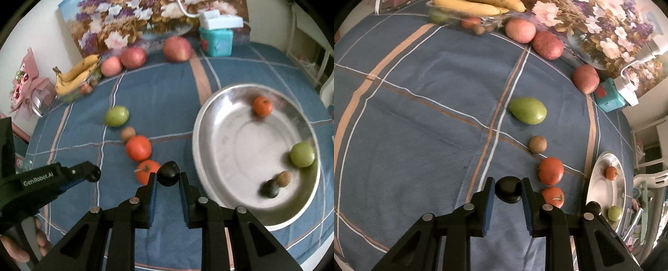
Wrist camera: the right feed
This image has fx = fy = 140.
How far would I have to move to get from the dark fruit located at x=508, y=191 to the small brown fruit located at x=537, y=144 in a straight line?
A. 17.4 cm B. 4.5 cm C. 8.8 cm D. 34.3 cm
C
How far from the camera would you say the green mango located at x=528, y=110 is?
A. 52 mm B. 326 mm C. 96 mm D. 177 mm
D
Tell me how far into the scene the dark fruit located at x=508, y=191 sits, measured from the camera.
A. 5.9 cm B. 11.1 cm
B
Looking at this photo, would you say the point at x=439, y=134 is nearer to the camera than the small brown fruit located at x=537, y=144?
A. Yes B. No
A
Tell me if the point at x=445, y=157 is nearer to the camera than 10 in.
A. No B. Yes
B
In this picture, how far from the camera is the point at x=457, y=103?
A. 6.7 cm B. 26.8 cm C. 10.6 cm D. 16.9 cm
D
